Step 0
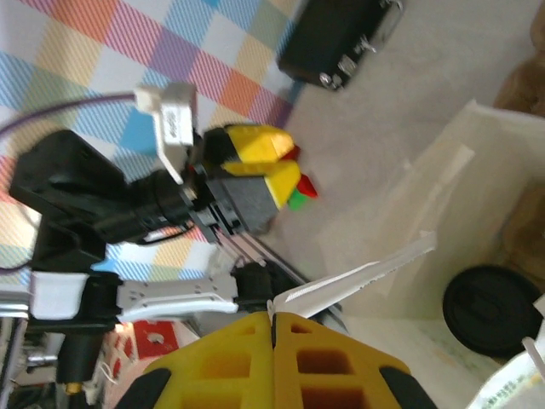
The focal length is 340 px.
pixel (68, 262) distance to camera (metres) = 0.34
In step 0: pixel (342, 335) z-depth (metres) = 0.07
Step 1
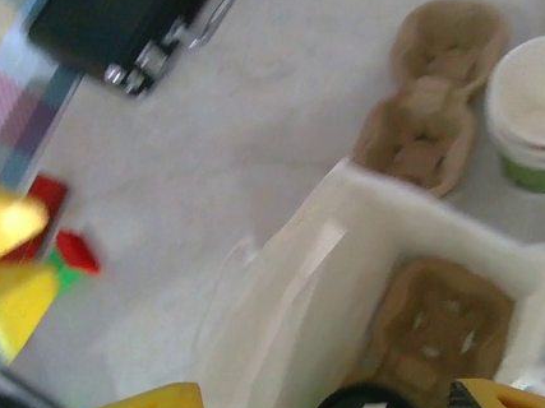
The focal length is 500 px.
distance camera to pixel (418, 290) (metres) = 0.44
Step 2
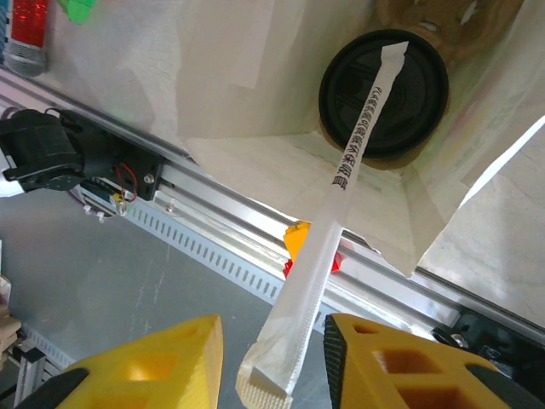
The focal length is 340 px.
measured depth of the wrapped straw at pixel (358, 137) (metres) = 0.16
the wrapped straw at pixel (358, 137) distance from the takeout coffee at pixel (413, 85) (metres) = 0.09
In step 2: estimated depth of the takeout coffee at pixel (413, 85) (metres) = 0.22
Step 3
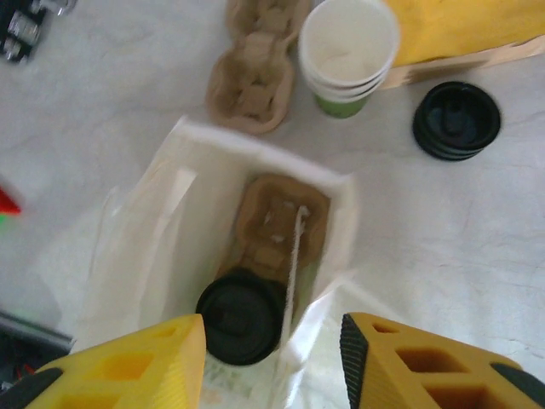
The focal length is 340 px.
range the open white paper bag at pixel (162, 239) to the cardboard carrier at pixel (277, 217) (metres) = 0.21
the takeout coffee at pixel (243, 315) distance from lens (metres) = 0.32
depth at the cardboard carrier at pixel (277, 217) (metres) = 0.44
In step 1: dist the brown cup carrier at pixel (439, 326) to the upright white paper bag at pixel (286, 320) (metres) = 0.22
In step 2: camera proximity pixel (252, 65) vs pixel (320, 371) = pixel (252, 65)
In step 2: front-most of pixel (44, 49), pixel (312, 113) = pixel (312, 113)
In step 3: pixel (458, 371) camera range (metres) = 0.06
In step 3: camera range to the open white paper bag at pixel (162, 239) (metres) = 0.25
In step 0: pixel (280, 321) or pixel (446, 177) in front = pixel (280, 321)
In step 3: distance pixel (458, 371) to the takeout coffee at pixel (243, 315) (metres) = 0.27
